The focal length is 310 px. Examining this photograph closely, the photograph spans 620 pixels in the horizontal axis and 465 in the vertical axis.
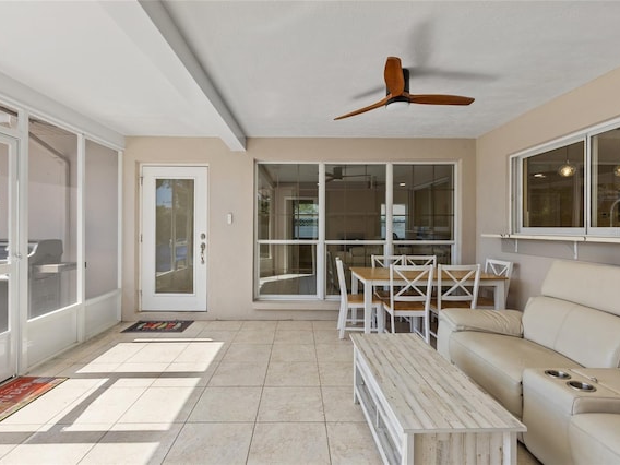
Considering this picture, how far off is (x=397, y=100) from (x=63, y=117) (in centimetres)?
335

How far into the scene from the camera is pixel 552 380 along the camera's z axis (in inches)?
66.0

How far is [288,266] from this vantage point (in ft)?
15.1

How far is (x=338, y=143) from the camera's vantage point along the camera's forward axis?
14.5 ft

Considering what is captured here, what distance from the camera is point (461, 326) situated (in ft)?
8.76

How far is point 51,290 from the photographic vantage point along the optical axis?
314 centimetres

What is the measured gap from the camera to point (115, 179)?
4.19 metres

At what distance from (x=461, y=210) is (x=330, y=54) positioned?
3.15m

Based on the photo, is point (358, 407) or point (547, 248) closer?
point (358, 407)

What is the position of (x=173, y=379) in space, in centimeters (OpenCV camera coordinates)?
(-120, 128, 269)

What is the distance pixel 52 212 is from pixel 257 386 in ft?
9.01

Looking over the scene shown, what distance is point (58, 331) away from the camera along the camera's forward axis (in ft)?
10.5

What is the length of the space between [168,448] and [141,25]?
244 centimetres

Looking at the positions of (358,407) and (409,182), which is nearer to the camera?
(358,407)

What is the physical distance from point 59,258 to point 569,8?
469 centimetres

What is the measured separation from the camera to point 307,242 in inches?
179

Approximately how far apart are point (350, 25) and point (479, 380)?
2.55 meters

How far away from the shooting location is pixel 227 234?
4382 mm

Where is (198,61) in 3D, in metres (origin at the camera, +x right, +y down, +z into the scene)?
(-0.85, -1.30, 2.35)

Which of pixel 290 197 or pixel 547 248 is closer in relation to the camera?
pixel 547 248

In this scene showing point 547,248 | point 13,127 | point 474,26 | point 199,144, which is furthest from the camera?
point 199,144

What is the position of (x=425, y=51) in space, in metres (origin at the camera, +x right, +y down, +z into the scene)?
(0.83, -1.30, 2.28)

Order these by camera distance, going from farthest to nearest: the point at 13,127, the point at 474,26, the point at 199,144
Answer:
the point at 199,144 > the point at 13,127 > the point at 474,26
